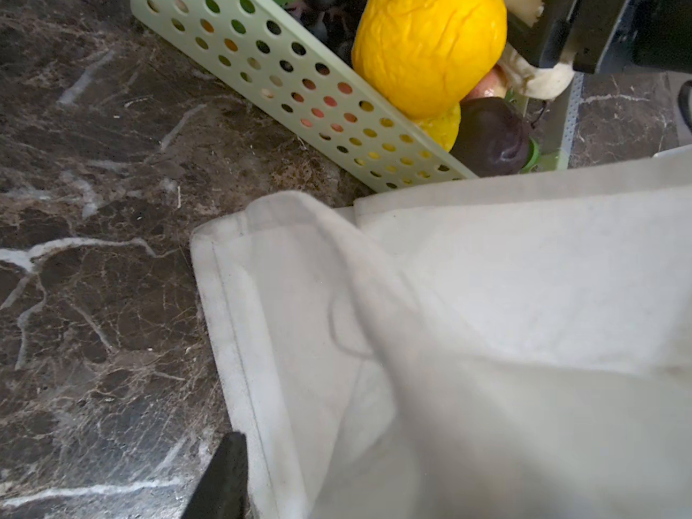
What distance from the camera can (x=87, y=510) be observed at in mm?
166

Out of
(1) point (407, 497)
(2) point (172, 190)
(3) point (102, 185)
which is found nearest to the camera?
(1) point (407, 497)

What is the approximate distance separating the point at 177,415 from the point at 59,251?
105 millimetres

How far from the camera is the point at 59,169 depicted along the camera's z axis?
0.170m

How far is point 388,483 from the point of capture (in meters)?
0.164

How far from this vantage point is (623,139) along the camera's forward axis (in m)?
0.514

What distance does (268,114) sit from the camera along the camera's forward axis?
0.785 ft

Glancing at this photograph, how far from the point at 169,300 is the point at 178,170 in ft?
0.238

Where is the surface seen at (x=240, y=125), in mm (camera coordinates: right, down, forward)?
(-71, -83, 227)

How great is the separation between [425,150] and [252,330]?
140 millimetres

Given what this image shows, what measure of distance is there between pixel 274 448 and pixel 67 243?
158 millimetres

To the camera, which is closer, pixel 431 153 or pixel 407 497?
pixel 407 497

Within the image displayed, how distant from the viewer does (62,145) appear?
0.171 metres

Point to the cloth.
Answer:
(510, 289)

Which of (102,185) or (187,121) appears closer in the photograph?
(102,185)

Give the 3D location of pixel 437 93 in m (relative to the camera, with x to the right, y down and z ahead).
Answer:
(0.042, -0.074, 0.178)

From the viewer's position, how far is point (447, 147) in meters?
0.238

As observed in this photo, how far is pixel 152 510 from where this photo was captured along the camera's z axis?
0.182m
